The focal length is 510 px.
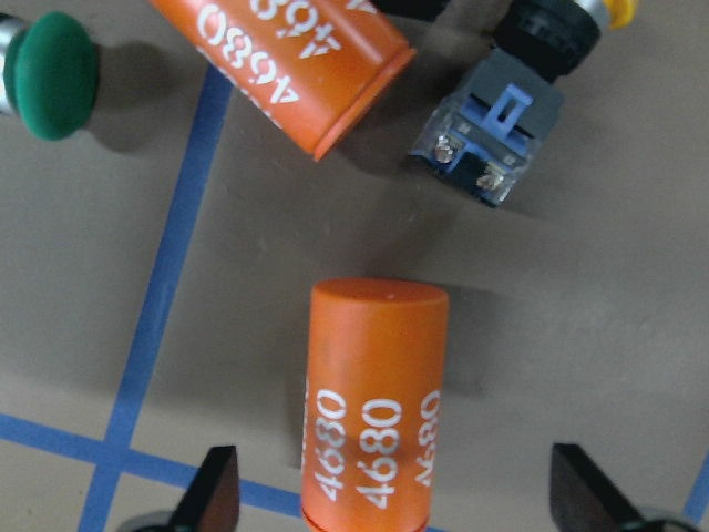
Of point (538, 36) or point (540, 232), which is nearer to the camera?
point (538, 36)

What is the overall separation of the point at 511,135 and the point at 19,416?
7.94 inches

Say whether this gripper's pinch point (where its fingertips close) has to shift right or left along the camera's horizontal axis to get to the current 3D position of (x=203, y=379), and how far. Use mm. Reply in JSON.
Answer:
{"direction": "left", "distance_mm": 71}

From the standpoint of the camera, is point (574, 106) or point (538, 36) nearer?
point (538, 36)

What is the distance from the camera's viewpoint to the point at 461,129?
0.154 m

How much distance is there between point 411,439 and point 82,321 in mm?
126

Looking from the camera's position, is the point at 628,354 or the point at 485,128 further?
the point at 628,354

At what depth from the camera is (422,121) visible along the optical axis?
0.616 ft

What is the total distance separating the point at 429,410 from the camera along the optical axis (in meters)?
0.161

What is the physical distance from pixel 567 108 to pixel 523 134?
44 millimetres

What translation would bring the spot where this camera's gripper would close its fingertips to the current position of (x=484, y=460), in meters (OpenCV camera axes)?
(0.039, 0.020, 0.046)

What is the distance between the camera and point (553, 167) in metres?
0.193

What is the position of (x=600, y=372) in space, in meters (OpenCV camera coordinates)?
(0.097, 0.043, 0.206)

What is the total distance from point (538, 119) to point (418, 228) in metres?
0.058

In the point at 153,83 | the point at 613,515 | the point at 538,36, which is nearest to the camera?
the point at 613,515

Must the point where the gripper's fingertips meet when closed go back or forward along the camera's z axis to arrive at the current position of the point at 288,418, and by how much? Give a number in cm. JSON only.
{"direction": "forward", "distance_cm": 3.8}

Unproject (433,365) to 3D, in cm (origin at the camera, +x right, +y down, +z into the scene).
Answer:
(2.3, 3.1, 16.0)

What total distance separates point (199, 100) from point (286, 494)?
153mm

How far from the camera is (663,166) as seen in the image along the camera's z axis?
196mm

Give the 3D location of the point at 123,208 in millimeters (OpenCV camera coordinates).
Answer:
(-84, -20, 183)

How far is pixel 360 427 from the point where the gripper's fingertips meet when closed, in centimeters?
1.6

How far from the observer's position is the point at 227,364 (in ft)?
0.635

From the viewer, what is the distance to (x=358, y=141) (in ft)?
0.612

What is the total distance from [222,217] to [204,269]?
0.020 metres

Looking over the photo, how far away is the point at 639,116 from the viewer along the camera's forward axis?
19.3cm

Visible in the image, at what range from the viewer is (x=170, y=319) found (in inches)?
7.47

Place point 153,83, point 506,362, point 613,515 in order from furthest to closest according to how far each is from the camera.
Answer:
1. point 506,362
2. point 153,83
3. point 613,515
